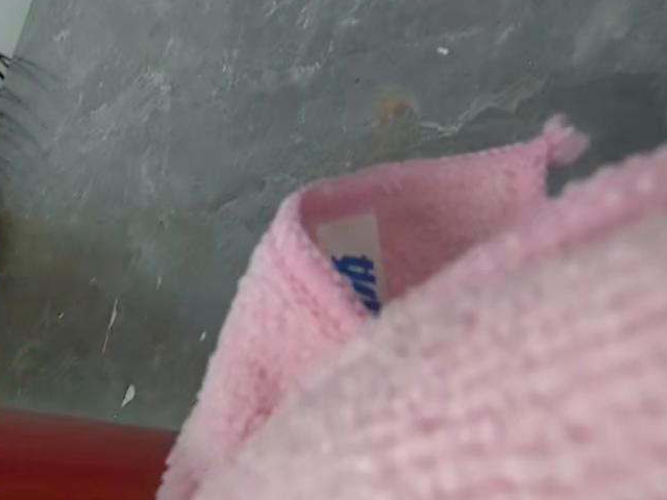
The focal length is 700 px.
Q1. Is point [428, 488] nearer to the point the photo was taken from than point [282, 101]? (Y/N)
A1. Y

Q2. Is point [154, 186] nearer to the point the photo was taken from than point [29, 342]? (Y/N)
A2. Y

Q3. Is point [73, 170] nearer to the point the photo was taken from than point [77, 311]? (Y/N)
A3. N

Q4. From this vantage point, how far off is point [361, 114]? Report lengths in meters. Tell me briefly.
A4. From where the picture was taken, point [361, 114] is about 0.260 m away.

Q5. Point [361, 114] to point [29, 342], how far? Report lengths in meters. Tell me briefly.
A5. The vector from point [361, 114] to point [29, 342] has a length of 0.265 m.

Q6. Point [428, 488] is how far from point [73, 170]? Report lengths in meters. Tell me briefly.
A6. The 3D distance between point [73, 170] and point [428, 488] comes to 0.428 m.

